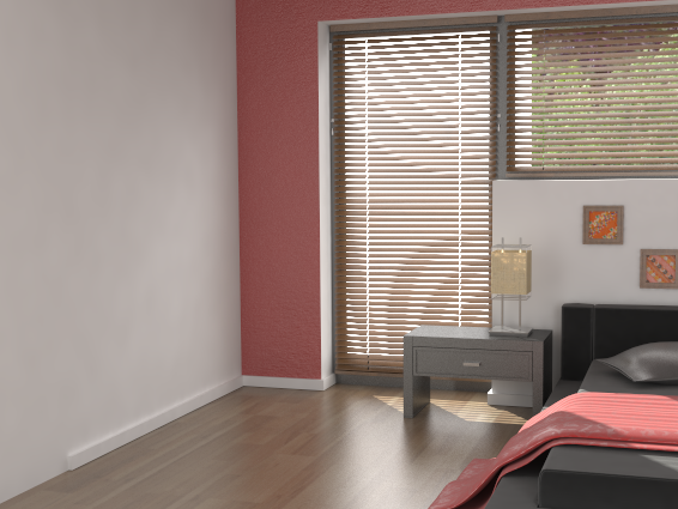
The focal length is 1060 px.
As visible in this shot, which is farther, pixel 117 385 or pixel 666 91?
pixel 666 91

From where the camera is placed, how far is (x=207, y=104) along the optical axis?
5.78 metres

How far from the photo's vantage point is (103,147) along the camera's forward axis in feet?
15.5

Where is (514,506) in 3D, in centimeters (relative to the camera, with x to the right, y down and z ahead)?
(56, 80, 339)

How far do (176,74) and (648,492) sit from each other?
10.6 ft

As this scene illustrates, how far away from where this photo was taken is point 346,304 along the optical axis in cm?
623

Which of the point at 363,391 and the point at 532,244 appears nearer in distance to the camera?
the point at 532,244

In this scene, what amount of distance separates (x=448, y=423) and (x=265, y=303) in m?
1.44

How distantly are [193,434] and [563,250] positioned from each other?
2.12 metres

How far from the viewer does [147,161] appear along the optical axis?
5127 millimetres

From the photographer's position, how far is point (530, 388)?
567cm

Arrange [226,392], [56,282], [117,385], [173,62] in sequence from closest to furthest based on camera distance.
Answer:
[56,282], [117,385], [173,62], [226,392]

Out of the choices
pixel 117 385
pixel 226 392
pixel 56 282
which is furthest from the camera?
pixel 226 392

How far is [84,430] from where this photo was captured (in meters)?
4.61

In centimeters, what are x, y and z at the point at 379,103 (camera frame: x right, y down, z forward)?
(23, -86, 609)

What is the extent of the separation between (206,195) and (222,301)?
0.63 m

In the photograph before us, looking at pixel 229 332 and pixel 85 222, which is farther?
pixel 229 332

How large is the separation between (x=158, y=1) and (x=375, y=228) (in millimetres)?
1843

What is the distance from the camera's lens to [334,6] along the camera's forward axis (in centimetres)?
594

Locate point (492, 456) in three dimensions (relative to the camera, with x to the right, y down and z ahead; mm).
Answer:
(675, 889, 4678)

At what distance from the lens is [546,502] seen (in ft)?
11.1

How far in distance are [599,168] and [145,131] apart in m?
2.42

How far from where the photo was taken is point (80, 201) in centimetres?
455
